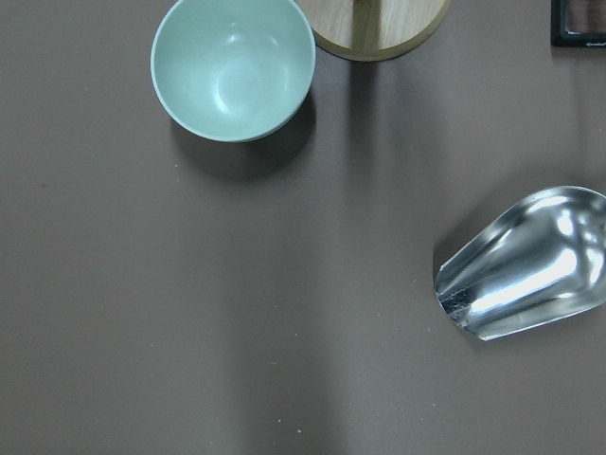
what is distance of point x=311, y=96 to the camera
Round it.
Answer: 40 centimeters
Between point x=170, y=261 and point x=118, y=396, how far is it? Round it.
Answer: 13 centimeters
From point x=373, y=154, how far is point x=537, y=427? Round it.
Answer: 27 centimeters
